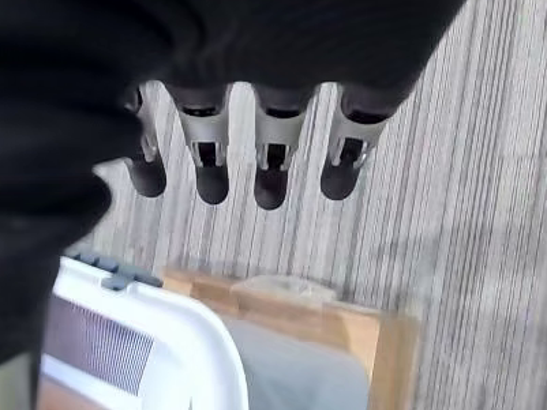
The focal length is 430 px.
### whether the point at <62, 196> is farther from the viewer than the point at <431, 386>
No.

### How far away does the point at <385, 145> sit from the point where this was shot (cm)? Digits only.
75.7

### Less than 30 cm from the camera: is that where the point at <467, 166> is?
No.

